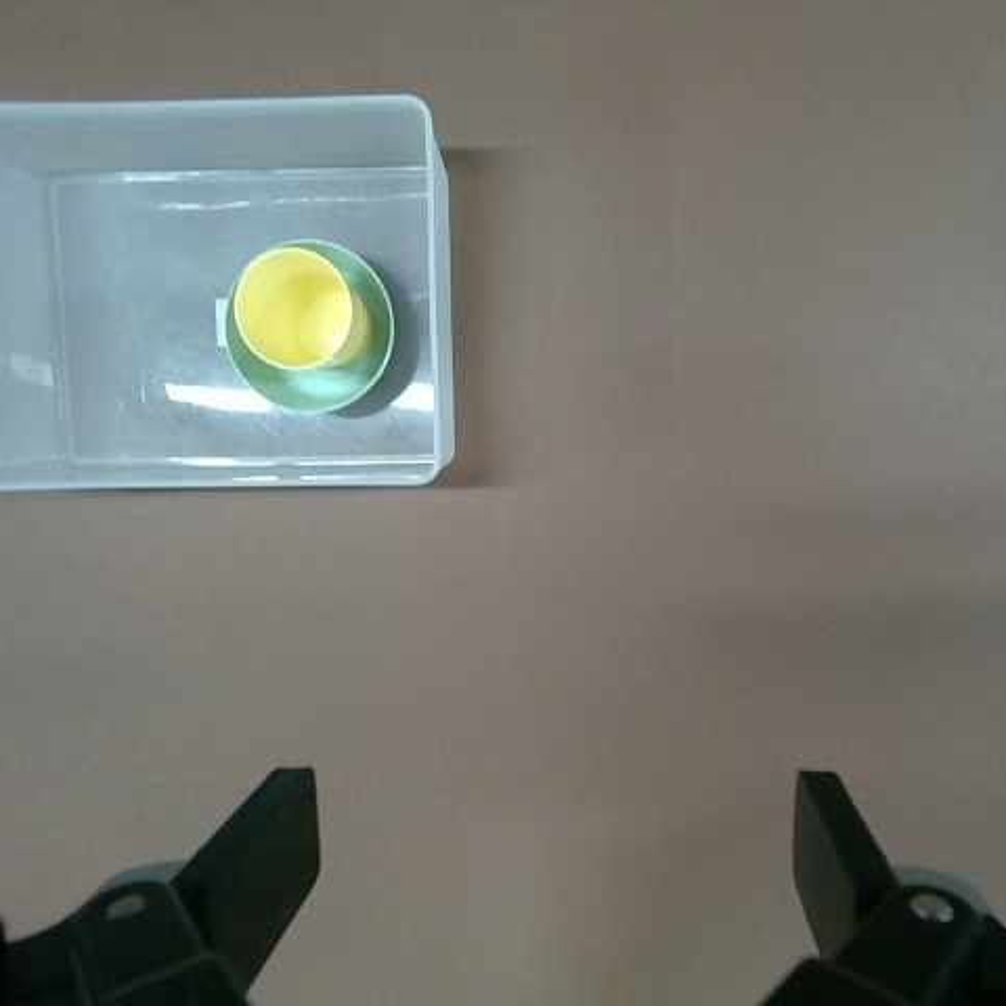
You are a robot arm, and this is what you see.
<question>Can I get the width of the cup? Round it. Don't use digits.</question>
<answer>eight centimetres</answer>
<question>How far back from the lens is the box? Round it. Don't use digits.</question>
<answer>sixty centimetres</answer>
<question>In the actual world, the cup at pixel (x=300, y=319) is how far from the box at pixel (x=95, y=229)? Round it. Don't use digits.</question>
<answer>twenty centimetres</answer>
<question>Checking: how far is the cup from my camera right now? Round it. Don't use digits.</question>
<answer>fifty-five centimetres</answer>
